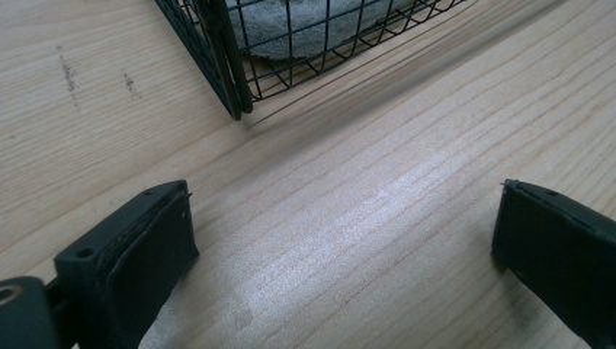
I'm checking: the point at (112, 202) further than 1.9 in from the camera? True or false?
true
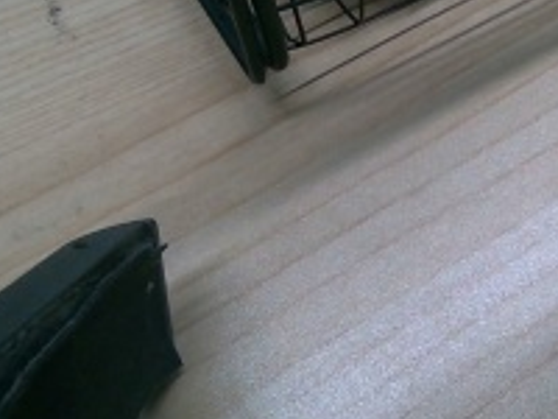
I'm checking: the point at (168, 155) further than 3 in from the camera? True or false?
true
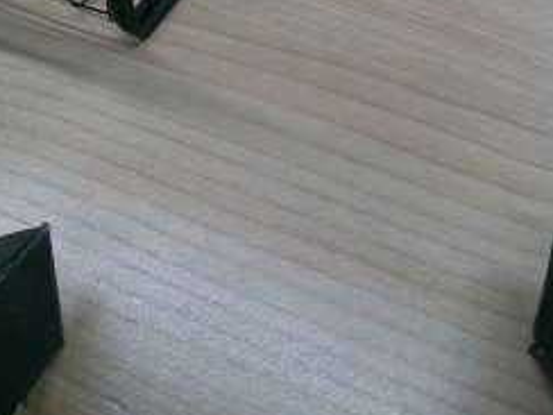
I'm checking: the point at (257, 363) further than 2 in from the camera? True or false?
true
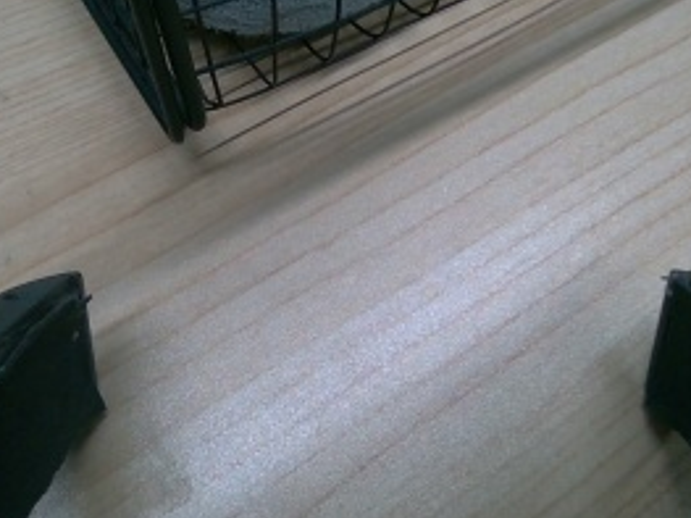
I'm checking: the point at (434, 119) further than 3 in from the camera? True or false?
true
